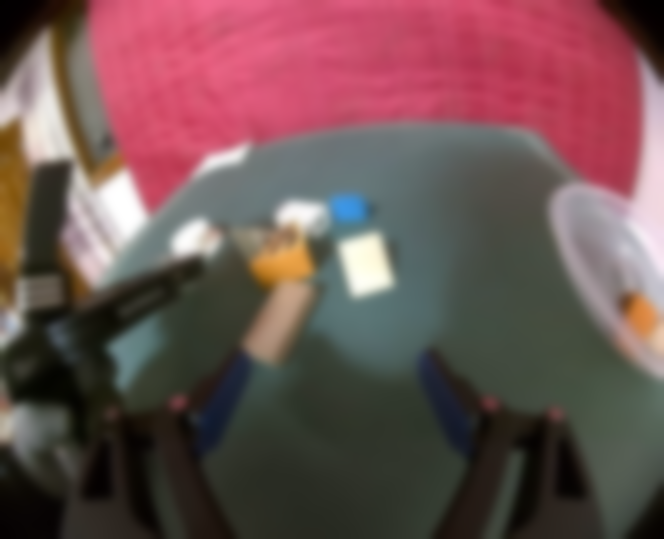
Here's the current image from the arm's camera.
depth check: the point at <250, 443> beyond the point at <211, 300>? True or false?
False.
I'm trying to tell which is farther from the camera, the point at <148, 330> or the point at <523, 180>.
The point at <523, 180>.
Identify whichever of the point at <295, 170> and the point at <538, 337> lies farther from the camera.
The point at <295, 170>.
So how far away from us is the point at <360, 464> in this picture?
10.1 cm.
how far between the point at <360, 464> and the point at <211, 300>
17.0 cm.
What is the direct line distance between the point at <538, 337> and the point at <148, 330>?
31.2 cm.
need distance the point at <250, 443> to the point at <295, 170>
35.5 cm.
